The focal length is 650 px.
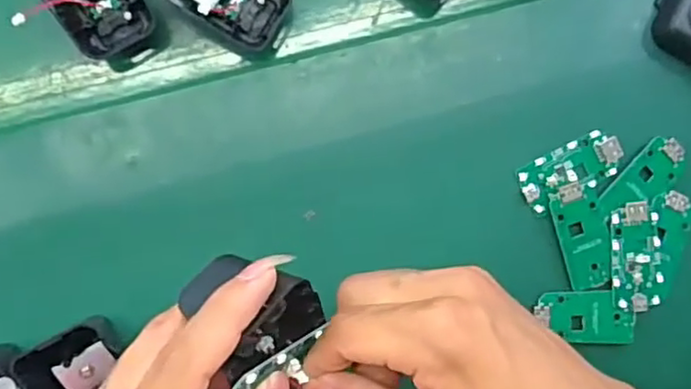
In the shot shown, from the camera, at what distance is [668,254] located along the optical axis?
1.211 ft

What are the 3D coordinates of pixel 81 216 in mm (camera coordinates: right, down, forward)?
(-140, 13, 367)

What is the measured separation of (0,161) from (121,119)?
0.219 feet

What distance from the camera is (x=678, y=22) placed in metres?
0.36

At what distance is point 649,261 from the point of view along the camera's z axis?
0.37 meters

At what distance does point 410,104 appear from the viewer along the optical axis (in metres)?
0.37

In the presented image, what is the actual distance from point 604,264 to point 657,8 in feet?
0.52

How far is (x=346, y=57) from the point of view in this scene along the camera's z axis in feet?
1.23

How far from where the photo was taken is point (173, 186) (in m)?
0.37

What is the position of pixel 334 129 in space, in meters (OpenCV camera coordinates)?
(-0.005, -0.036, 0.370)

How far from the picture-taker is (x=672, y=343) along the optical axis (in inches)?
14.94

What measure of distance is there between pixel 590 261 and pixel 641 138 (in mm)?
81

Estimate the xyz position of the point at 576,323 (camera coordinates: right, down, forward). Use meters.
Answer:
(0.139, 0.077, 0.370)

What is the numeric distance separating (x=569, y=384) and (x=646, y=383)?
19.2 centimetres

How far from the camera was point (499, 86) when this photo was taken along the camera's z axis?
377mm

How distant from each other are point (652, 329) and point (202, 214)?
279 millimetres

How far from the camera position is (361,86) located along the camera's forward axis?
1.213 ft

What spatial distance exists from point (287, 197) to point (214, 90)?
0.07 meters
